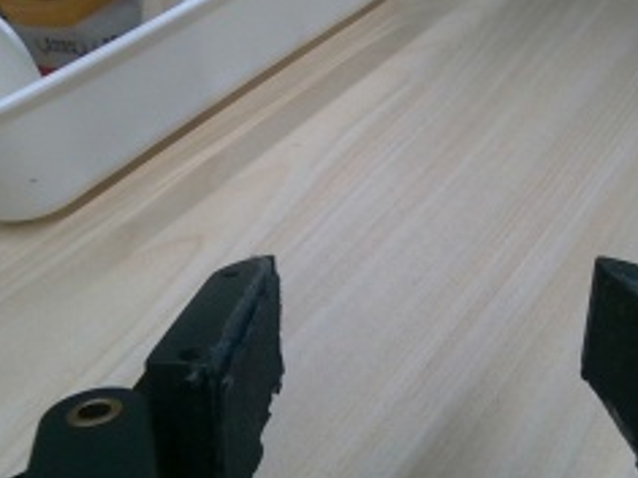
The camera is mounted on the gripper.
The real-world distance between the point at column 69, row 259 and the point at column 104, row 289 is approximately 1.8cm.
Looking at the point at column 495, row 148 and the point at column 310, row 297, the camera sits closer to the point at column 310, row 297.
In this image, the depth of the point at column 633, row 52 is roughly 25.6cm.
Ranking the point at column 69, row 259 and the point at column 403, row 55 by depth, the farther comes out as the point at column 403, row 55.
The z-distance from the camera to the point at column 104, row 289 is 18.8cm.
The depth of the point at column 579, row 305 is 17.6cm.
The segment joining the point at column 310, row 297 and the point at column 579, row 305 has a length of 8.4cm.
